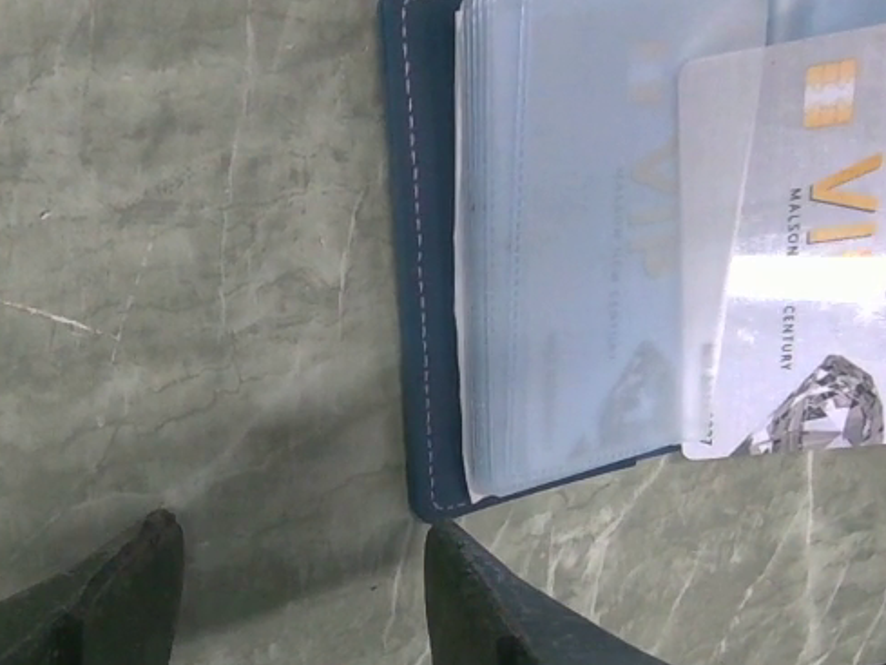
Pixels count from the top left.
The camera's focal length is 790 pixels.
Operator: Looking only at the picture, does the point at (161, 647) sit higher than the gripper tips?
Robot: No.
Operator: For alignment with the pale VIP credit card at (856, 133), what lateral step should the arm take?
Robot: Right 10.7 centimeters.
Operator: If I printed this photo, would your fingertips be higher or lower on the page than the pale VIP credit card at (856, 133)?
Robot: Lower.
